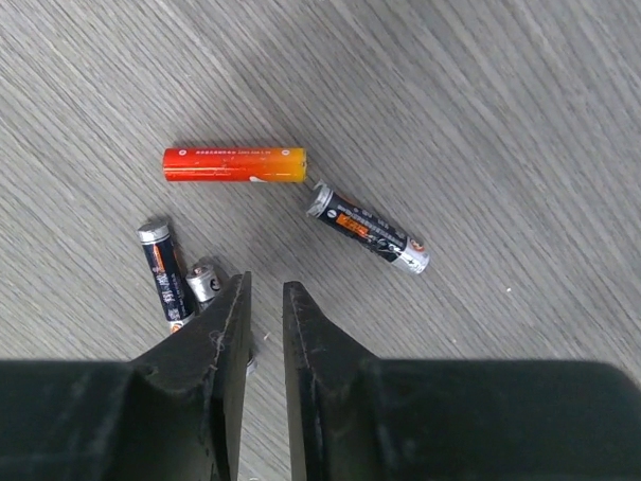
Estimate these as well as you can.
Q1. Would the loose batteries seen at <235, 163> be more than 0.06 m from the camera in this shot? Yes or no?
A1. Yes

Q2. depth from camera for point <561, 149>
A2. 0.147 m

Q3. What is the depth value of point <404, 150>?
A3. 0.145 m

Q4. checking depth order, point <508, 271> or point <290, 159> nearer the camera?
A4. Point <290, 159>

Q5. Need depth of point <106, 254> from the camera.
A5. 0.152 m

